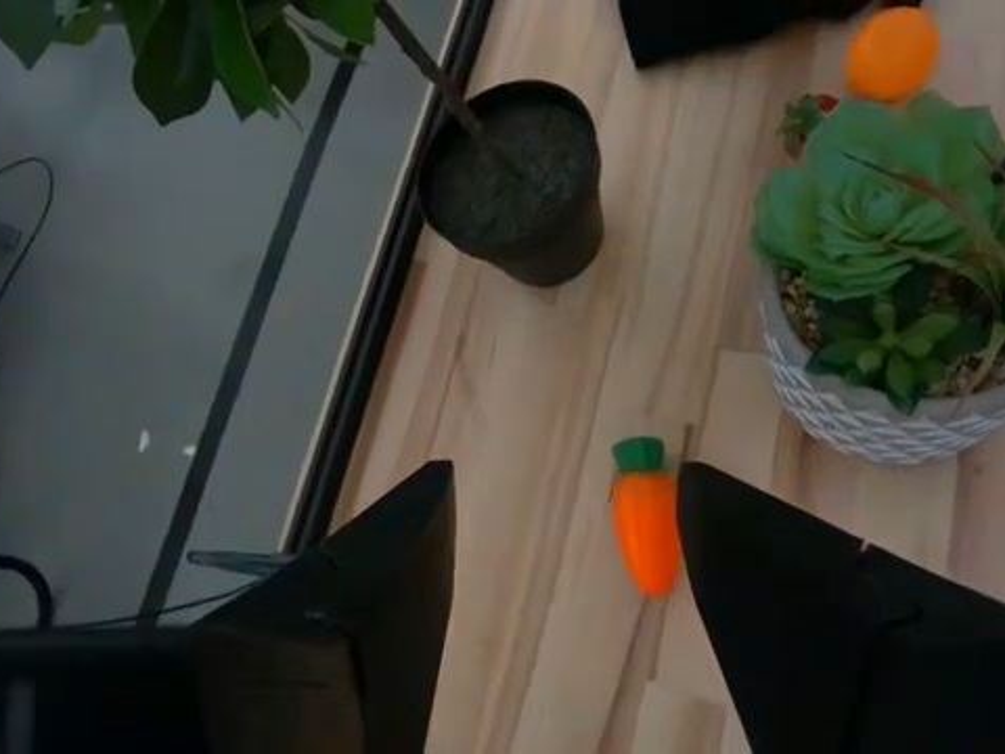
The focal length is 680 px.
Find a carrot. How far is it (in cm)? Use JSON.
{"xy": [645, 484], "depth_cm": 39.0}
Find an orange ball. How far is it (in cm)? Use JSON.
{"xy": [892, 51], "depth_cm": 41.1}
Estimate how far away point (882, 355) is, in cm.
26.8
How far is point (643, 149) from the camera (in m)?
0.493
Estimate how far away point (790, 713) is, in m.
0.074
